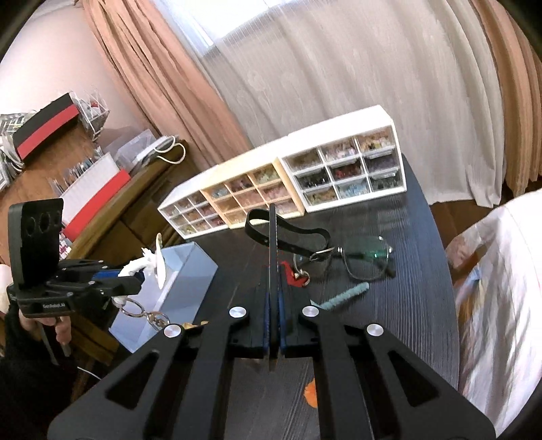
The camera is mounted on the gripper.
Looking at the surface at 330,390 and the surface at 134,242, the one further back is the surface at 134,242.
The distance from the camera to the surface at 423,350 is 12.1 centimetres.
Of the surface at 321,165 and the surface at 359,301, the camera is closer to the surface at 359,301.
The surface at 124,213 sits 52.2 centimetres from the camera.
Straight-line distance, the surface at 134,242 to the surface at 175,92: 61.9 centimetres.
